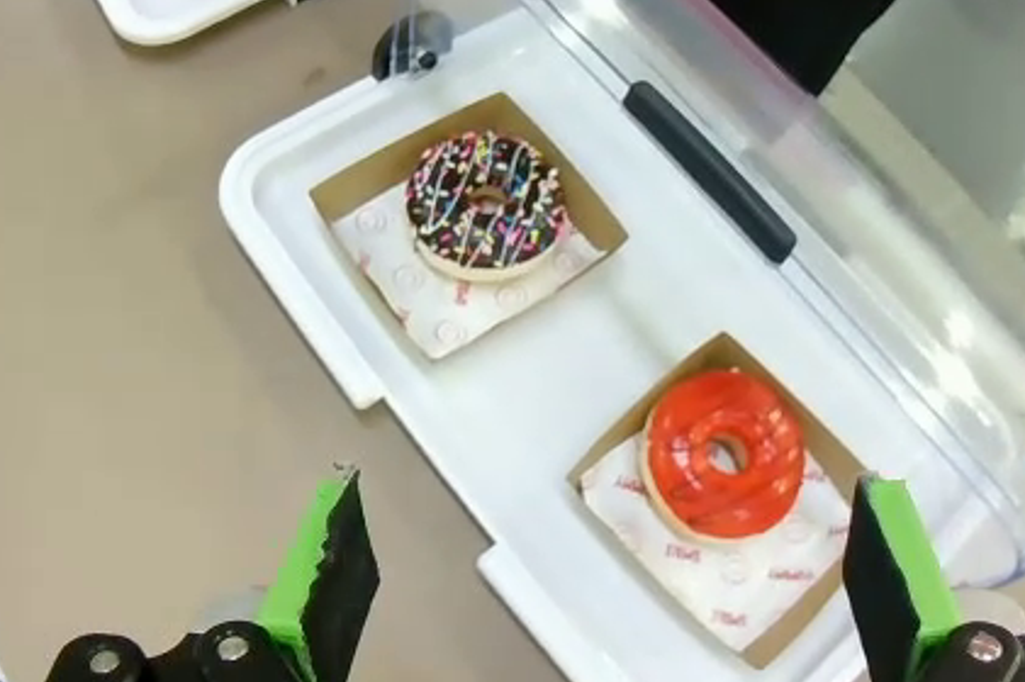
Input: If a hook dragged the red glazed donut located at column 712, row 417 horizontally until it lined up with the picture's centre, would it move right or left?
Output: left
Input: If the right half of the photo were blacked out, could you still see the red glazed donut located at column 712, row 417?
Output: no
